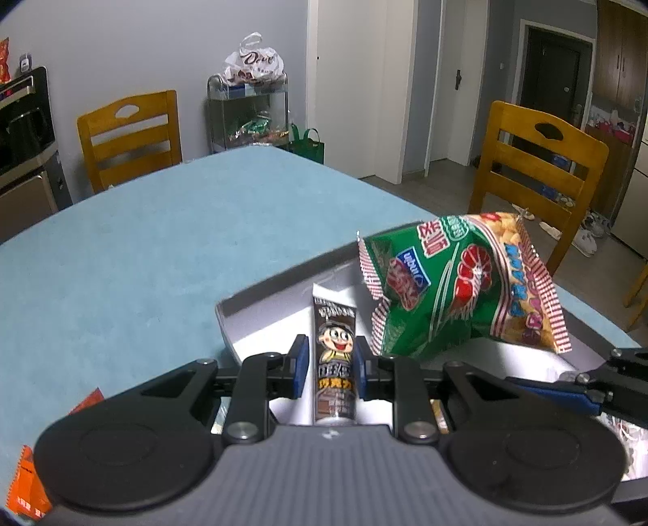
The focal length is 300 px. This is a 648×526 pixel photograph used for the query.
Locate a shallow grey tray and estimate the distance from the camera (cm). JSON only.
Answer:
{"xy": [259, 291], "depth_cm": 19.6}

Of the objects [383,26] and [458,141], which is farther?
[458,141]

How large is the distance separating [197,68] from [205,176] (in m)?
1.010

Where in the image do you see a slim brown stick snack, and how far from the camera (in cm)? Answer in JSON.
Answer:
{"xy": [333, 316], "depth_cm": 19.7}

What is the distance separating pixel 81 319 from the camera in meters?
0.206

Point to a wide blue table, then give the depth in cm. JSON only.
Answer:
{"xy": [141, 251], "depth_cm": 29.0}

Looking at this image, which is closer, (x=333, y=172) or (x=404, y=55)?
(x=333, y=172)

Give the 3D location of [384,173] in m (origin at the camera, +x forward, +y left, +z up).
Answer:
(2.378, -0.432, 0.782)

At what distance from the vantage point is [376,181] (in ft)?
7.770

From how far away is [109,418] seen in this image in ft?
0.174

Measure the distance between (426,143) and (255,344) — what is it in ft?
8.731

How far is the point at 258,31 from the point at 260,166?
1.162m

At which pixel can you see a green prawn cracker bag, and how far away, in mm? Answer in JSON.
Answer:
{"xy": [457, 283], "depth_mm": 156}

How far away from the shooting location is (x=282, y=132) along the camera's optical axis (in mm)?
1314

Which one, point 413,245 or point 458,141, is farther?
point 458,141

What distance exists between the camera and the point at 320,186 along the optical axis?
0.415 m

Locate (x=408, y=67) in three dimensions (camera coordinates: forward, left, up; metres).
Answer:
(1.776, -0.543, 1.433)

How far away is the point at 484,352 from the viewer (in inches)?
7.53

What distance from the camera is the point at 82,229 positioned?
33.4 centimetres

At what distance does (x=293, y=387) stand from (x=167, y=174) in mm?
511

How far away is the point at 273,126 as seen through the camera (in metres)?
1.313
